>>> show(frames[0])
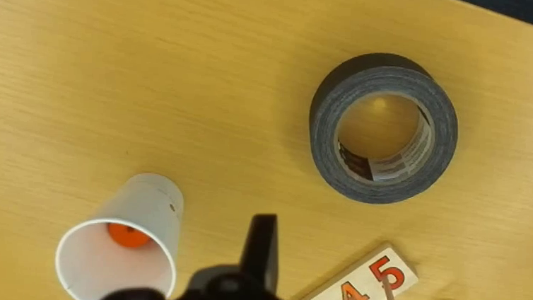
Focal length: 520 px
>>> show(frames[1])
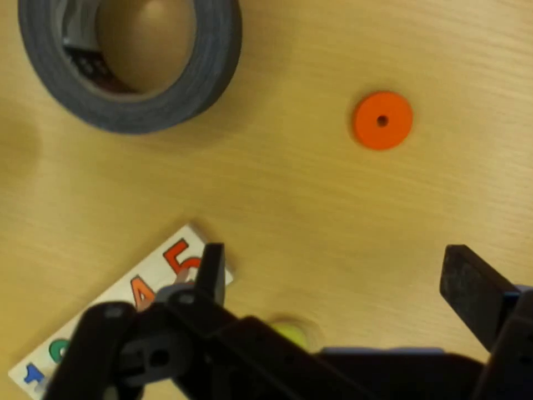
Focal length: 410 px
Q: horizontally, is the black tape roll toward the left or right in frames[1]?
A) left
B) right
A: A
